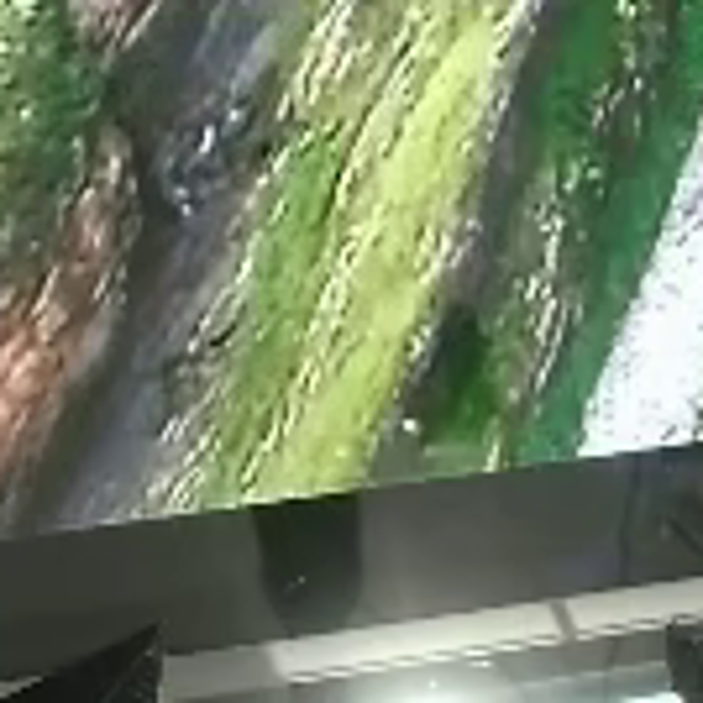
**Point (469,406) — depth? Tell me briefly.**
I'd estimate 12.6 in.

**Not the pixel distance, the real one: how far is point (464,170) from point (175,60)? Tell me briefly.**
Estimated: 2.9 in.

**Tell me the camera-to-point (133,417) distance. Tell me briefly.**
Depth: 12.5 in.

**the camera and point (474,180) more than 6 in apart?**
yes

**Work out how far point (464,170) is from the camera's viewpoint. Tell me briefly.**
12.4 in from the camera.

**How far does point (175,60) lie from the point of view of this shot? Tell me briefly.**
The depth is 12.2 in.

